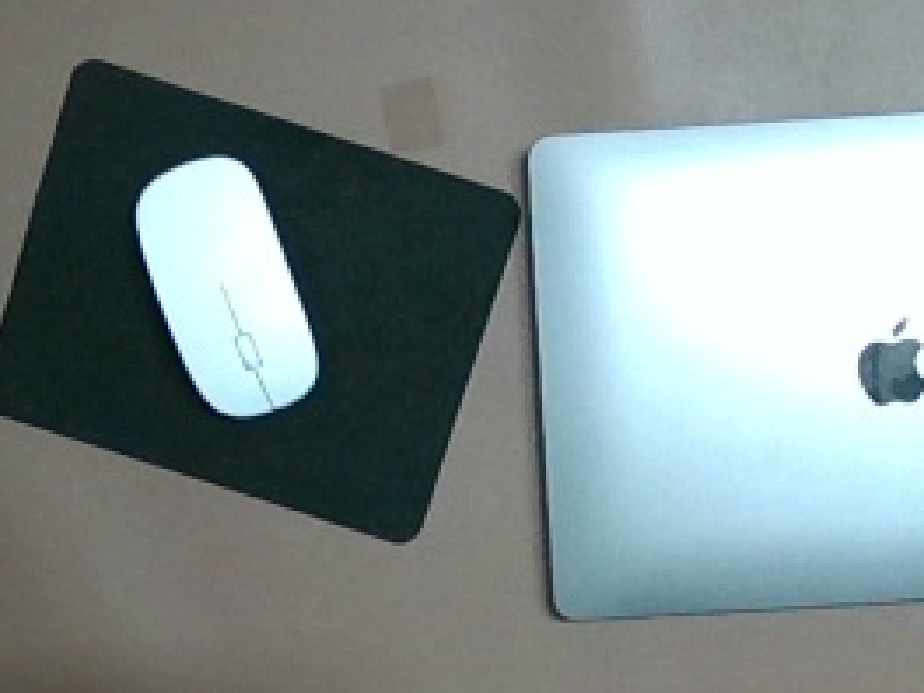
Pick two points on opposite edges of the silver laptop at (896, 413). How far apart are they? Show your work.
Physical span: about 20.7 cm
Opposite edges: (879, 118), (907, 596)
Apparent span = sqrt((907 - 879)^2 + (596 - 118)^2) = 479 px
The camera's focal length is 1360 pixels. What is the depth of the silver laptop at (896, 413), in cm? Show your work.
Distance from the camera = focal length * physical span / apparent span = 1360 * 20.7 / 479 = 58.8 cm
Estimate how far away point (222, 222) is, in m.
0.576
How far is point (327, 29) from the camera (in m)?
0.583
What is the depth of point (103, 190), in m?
0.594
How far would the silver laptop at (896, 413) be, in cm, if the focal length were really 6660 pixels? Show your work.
Distance from the camera = focal length * physical span / apparent span = 6660 * 20.7 / 479 = 287.8 cm
